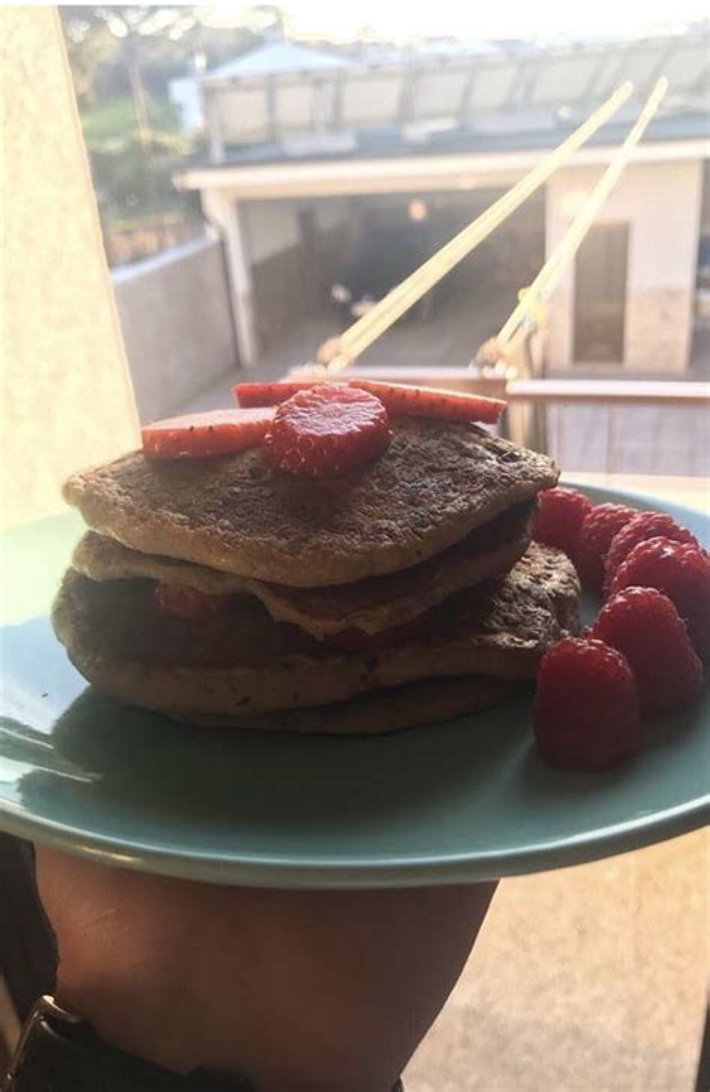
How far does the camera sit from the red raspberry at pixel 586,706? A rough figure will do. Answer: Somewhere near 11 inches.
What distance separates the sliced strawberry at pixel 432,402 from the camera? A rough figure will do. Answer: I'd estimate 13 inches.
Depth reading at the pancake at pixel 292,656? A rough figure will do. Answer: Estimated at 12 inches.
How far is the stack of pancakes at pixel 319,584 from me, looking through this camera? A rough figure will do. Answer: Roughly 11 inches.
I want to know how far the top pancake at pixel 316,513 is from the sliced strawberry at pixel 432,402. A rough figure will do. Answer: ~2 inches
